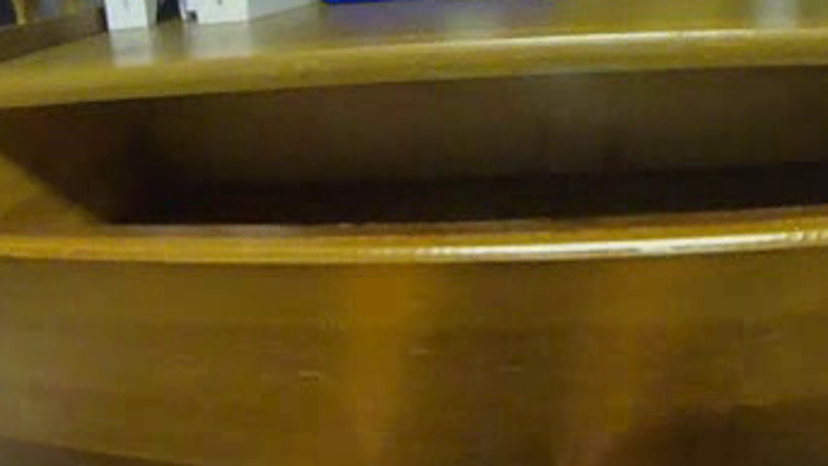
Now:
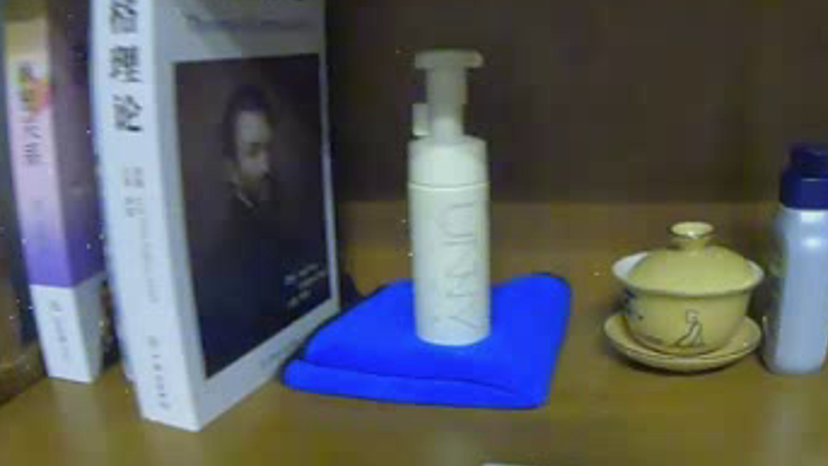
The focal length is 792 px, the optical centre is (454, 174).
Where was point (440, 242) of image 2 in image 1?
out of view
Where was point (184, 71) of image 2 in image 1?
out of view
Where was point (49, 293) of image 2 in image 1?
out of view
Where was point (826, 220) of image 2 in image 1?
out of view
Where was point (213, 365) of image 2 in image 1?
out of view
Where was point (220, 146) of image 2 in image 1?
out of view
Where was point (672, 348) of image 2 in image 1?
out of view
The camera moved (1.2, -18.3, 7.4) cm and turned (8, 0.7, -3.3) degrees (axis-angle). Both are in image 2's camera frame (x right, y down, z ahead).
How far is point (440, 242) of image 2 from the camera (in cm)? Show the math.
In image 1: out of view, so can't triangulate
Depth by eye ≈ 42.3 cm
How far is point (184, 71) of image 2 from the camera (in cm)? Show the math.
In image 1: out of view, so can't triangulate
Depth by eye ≈ 33.6 cm
